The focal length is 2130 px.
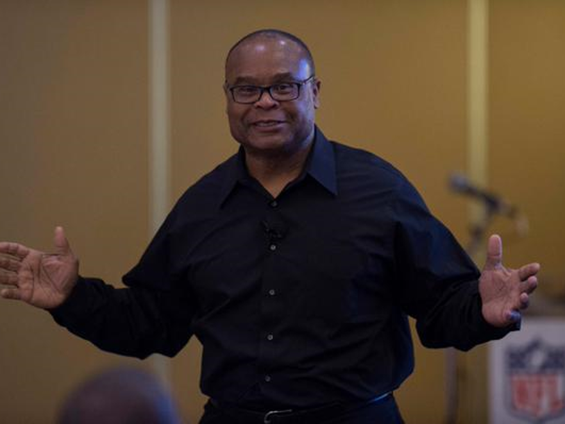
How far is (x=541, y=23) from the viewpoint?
1200cm

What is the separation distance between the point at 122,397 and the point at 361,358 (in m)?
2.65

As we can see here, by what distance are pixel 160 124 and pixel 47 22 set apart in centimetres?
86

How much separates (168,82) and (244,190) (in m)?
6.94

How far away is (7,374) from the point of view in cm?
1229

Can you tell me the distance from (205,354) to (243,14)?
7.09 metres

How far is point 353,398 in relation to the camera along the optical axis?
191 inches

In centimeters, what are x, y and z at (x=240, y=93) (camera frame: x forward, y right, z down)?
(510, -10, -28)

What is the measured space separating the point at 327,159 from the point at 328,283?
1.38ft

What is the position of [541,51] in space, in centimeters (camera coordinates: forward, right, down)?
(1200, 146, -90)

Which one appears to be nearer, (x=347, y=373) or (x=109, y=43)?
(x=347, y=373)

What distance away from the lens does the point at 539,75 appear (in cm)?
1199

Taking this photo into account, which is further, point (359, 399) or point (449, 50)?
point (449, 50)

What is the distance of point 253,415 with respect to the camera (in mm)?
4926

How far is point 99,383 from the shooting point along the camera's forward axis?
2.26 meters

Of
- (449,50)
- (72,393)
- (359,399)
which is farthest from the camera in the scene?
(449,50)

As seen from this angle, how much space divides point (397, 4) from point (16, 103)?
2244 millimetres

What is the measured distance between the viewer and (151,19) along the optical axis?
1211 cm

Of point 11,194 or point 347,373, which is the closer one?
point 347,373

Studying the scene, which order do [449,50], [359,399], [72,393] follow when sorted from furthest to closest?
[449,50] > [359,399] > [72,393]

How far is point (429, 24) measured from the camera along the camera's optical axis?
12.0 m

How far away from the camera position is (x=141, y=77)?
39.8ft

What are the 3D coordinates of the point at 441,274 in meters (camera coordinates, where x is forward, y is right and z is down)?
(4.97, 0.37, 0.15)
